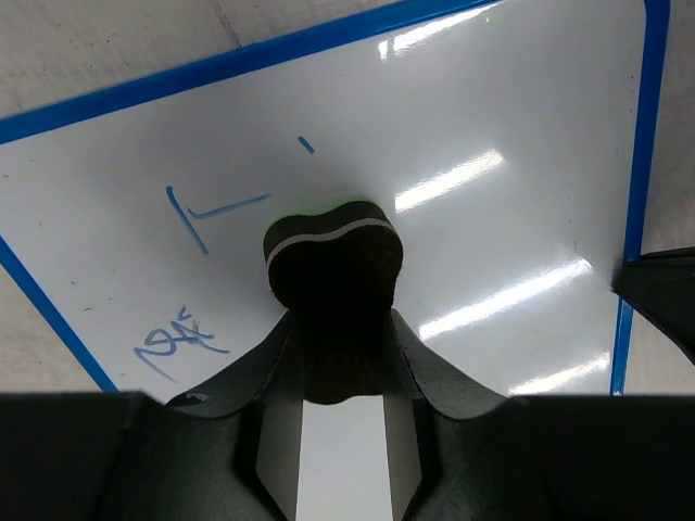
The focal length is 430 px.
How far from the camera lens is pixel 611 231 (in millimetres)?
148

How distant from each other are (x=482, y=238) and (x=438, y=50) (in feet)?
0.20

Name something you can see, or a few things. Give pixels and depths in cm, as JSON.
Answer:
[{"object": "whiteboard", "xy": [490, 130], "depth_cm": 12.8}, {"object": "eraser", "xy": [330, 256], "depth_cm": 12.3}]

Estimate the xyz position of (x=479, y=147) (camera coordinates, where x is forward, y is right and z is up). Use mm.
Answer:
(130, 40, 37)

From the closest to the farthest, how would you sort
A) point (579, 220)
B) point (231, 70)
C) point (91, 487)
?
point (91, 487)
point (231, 70)
point (579, 220)

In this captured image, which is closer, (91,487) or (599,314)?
(91,487)

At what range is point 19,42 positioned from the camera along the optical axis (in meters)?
0.11

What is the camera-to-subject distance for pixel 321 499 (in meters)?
0.23

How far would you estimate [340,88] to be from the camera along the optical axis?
121 millimetres

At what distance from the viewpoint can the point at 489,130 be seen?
128 millimetres

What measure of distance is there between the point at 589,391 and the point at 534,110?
131 millimetres

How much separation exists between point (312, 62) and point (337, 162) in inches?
1.14

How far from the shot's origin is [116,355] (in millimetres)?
170

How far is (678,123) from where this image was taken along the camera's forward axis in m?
0.13

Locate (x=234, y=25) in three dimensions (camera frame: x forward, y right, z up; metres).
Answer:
(0.112, -0.031, 0.064)

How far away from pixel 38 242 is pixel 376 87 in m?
0.12

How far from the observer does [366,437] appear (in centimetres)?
19.8

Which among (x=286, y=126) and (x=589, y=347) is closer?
(x=286, y=126)
